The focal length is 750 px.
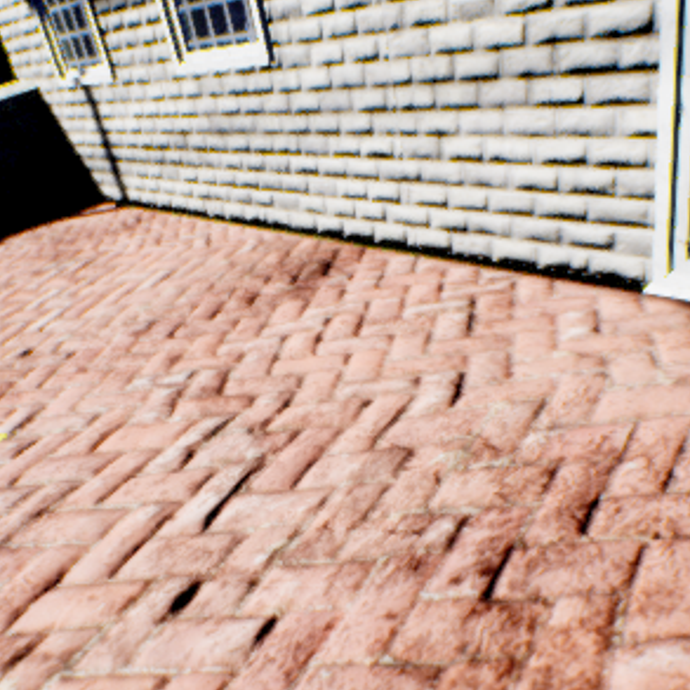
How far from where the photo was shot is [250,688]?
5.93 ft

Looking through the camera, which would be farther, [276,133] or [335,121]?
[276,133]

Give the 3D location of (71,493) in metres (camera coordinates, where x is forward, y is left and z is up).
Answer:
(2.75, 1.05, -0.57)

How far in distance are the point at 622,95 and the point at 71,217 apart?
5123 mm

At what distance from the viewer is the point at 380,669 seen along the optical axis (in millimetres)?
1809

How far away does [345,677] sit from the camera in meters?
1.80

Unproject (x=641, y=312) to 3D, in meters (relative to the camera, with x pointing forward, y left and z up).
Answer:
(3.31, -1.22, 0.11)

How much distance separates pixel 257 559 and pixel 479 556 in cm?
66

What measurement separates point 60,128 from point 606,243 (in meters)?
5.56

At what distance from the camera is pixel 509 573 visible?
2.05 meters

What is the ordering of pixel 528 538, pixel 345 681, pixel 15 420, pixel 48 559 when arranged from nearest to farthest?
1. pixel 345 681
2. pixel 528 538
3. pixel 48 559
4. pixel 15 420

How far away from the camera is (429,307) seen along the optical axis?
3.72m

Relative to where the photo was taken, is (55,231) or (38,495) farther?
(55,231)

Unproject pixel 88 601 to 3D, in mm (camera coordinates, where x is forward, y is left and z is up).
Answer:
(2187, 797, -797)

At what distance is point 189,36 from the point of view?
17.0 feet

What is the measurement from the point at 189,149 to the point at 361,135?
6.08 feet

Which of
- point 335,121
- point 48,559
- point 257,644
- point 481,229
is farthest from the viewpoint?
point 335,121

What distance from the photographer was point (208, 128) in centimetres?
527

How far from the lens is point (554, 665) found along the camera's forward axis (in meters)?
1.76

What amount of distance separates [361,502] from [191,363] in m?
1.48

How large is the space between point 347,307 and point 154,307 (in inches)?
48.4

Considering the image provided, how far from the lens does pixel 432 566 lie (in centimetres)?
212

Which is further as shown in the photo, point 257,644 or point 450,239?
point 450,239
